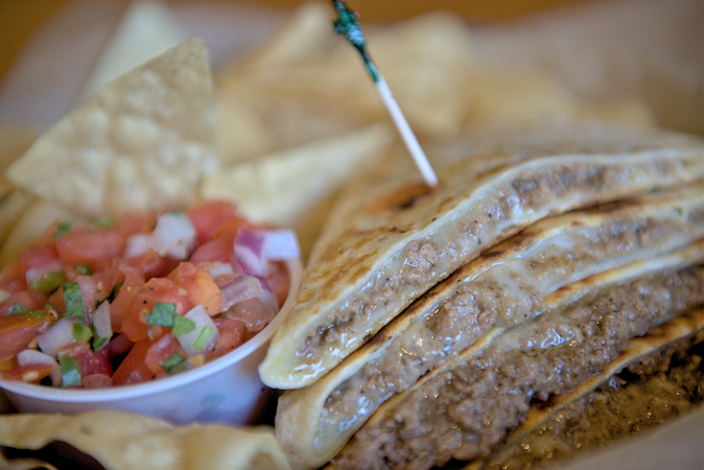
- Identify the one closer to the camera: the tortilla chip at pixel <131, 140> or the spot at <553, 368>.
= spot at <553, 368>
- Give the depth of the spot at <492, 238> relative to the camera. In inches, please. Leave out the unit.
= 4
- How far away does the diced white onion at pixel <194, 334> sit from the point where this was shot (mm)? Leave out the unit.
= 105
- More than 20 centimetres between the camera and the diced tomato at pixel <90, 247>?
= No
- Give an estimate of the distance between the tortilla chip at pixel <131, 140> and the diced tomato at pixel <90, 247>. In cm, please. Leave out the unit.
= 4
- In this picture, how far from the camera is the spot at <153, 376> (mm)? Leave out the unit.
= 104
